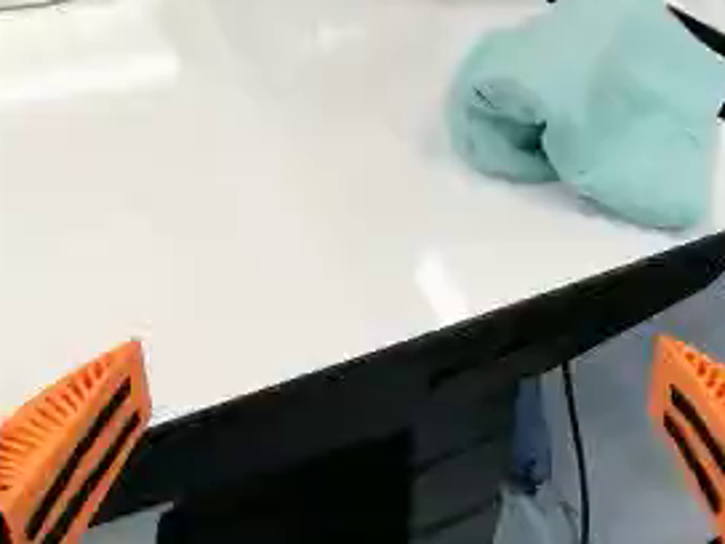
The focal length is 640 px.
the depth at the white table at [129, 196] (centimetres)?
37.8 cm
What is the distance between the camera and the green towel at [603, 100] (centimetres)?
39.0 cm
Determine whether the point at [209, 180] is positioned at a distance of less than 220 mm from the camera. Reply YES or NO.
NO
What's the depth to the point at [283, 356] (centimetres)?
29.7 cm
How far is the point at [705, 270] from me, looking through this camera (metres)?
0.360 m
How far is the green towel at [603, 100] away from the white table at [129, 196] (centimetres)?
29.7 cm
